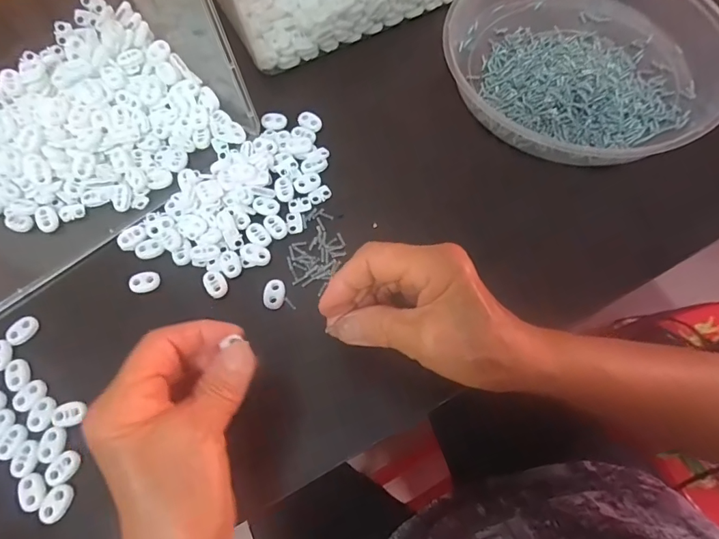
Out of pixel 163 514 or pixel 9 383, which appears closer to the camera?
pixel 163 514

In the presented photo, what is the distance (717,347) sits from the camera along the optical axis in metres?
0.617

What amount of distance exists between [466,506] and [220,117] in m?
0.407

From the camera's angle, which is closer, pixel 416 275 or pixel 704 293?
pixel 416 275

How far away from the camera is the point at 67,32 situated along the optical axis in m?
0.358

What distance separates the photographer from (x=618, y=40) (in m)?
0.426

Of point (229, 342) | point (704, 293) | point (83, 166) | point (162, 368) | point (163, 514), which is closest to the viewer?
point (163, 514)

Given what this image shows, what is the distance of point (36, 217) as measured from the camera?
342 mm

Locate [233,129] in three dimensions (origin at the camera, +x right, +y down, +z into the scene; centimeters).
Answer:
(-10.9, -11.9, 37.1)

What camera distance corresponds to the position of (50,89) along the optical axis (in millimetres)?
354

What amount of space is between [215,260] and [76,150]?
153 millimetres

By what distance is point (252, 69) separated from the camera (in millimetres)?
421

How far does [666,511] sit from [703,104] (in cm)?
33.9

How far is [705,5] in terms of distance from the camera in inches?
15.47

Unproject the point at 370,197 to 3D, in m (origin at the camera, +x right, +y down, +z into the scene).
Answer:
(0.011, -0.081, 0.491)

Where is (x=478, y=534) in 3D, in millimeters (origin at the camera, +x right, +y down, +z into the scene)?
(90, 201, 335)

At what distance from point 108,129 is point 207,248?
14.2 cm

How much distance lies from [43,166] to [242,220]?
17.0 cm

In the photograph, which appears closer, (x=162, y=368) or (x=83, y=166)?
(x=162, y=368)

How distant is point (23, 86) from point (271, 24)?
0.214 m

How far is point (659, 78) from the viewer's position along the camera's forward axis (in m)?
0.401

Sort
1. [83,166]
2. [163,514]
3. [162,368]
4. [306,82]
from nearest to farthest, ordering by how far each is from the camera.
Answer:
[163,514] → [162,368] → [83,166] → [306,82]

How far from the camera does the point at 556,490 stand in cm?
36.9
